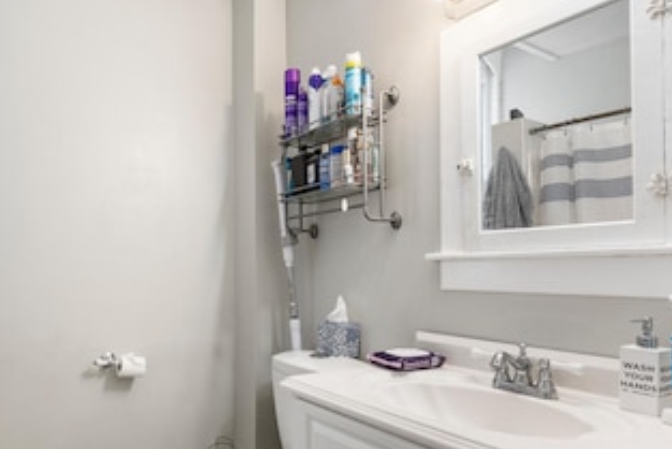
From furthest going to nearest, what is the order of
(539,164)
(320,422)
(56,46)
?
(56,46)
(539,164)
(320,422)

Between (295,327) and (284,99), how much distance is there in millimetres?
930

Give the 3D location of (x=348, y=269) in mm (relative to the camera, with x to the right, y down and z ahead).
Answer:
(21, 176, 1880)

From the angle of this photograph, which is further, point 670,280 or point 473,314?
point 473,314

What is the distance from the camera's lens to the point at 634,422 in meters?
1.06

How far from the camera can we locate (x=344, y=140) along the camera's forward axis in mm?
1822

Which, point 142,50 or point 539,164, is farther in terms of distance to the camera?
point 142,50

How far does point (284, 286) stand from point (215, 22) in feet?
3.96

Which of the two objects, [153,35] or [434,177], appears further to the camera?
[153,35]

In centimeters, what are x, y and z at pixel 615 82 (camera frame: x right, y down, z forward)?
(58, -30, 129)

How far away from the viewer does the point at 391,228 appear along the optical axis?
68.4 inches

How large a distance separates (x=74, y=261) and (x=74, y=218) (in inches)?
6.5

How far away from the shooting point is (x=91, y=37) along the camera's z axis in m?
1.79

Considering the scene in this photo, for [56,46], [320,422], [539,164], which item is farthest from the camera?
[56,46]

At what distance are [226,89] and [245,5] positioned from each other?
1.17 ft

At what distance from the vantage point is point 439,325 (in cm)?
158

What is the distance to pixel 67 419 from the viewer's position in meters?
1.61

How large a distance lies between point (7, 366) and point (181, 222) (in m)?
0.88

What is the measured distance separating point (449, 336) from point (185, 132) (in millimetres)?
1307

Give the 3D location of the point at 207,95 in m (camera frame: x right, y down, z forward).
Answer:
(-0.58, -0.56, 2.11)

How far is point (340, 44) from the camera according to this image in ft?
6.49

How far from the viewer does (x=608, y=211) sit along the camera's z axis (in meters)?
1.27

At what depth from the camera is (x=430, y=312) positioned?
1607mm
